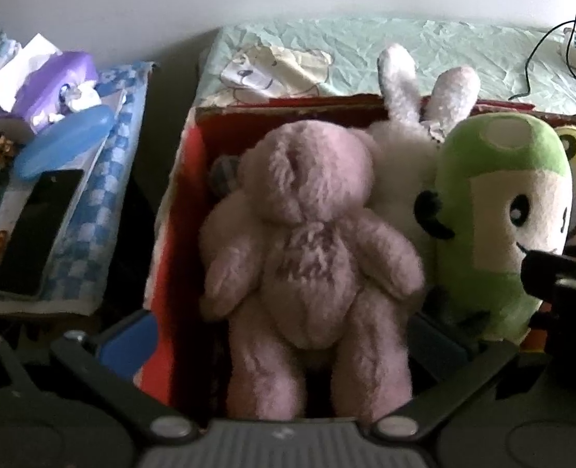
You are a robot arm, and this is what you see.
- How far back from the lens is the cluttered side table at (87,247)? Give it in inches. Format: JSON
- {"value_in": 13.8}
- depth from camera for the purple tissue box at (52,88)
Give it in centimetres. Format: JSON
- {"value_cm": 42.8}
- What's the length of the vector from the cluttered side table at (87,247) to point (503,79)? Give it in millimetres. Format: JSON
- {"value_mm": 563}
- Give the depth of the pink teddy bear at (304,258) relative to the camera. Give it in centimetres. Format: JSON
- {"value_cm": 16.5}
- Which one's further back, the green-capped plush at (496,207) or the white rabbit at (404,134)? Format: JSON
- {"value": "white rabbit"}
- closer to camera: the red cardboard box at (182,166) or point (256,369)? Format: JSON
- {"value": "point (256,369)"}
